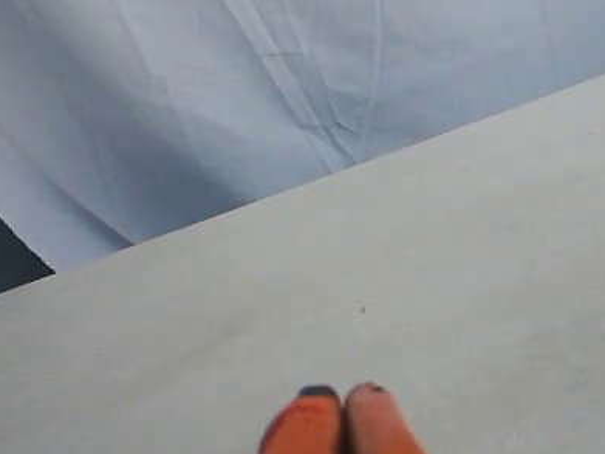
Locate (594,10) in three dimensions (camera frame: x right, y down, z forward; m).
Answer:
(0.306, -0.227, 0.792)

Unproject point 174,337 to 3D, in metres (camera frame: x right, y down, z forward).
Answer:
(-0.089, 0.076, 0.532)

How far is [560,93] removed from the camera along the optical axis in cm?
68.4

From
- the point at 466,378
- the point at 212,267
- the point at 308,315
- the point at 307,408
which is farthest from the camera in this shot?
the point at 212,267

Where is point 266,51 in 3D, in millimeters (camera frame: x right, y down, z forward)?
(-36, -177, 774)

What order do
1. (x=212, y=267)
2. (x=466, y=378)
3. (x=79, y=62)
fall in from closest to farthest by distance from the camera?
1. (x=466, y=378)
2. (x=212, y=267)
3. (x=79, y=62)

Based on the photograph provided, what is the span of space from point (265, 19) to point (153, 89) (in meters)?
0.131

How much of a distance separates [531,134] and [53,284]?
430 millimetres

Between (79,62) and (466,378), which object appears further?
(79,62)

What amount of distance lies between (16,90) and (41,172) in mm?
89

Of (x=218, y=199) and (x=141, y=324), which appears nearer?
(x=141, y=324)

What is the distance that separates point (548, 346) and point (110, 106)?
525mm

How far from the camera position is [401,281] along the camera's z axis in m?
0.499

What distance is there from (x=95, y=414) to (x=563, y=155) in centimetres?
38.4

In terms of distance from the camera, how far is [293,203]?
2.177 feet

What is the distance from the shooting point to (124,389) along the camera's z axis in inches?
19.58

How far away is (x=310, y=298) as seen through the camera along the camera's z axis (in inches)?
20.37

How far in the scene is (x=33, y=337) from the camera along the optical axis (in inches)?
23.80

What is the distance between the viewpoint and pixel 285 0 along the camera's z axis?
0.754 m

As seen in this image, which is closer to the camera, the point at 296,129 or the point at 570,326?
the point at 570,326

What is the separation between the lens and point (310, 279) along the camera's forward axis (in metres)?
0.540

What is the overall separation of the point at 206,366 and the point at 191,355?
2.1 centimetres

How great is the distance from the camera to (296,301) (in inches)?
20.53
